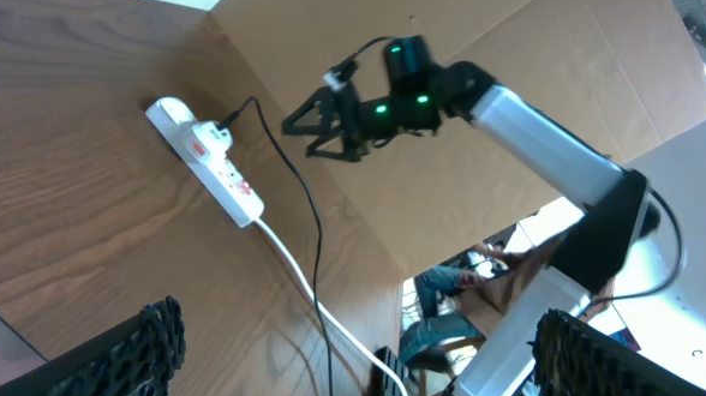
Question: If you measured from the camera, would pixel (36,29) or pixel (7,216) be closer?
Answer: Pixel (7,216).

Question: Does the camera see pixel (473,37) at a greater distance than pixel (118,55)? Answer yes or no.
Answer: Yes.

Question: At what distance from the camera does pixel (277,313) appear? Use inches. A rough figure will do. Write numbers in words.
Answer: Twenty-one inches.

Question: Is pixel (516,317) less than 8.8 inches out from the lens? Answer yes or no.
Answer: No.

